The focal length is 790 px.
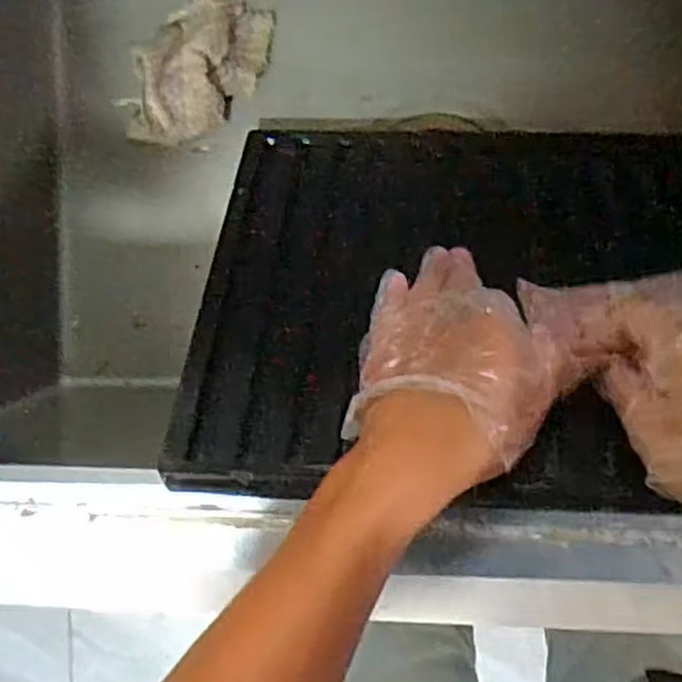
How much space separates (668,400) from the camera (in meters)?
0.36

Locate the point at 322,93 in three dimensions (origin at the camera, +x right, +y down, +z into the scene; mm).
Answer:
(-15, -196, 630)

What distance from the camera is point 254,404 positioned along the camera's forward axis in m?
0.45

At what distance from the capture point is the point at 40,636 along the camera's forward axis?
1316 millimetres

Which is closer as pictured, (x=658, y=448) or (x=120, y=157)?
(x=658, y=448)

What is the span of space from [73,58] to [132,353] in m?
0.25

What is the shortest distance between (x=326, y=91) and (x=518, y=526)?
374 millimetres

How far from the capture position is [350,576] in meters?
0.34

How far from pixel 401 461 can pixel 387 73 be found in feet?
1.22

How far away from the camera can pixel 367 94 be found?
62.1cm

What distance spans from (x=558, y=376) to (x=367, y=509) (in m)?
0.13

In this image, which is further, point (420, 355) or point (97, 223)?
point (97, 223)

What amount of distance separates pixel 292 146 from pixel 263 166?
0.102 feet

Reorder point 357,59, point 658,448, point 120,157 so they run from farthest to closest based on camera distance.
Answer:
point 120,157, point 357,59, point 658,448

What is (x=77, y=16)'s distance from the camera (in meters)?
0.64

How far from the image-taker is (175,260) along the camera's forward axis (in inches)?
28.84

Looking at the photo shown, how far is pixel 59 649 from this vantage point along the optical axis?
1.33 meters

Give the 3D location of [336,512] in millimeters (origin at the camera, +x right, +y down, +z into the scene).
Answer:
(-2, 75, 347)

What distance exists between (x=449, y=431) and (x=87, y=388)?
41.2 cm

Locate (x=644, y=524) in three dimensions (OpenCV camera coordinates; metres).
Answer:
(0.164, 0.099, 0.424)

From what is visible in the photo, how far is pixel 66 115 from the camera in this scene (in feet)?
2.11

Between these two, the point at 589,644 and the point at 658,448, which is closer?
the point at 658,448

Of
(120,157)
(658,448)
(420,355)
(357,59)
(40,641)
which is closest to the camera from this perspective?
(658,448)
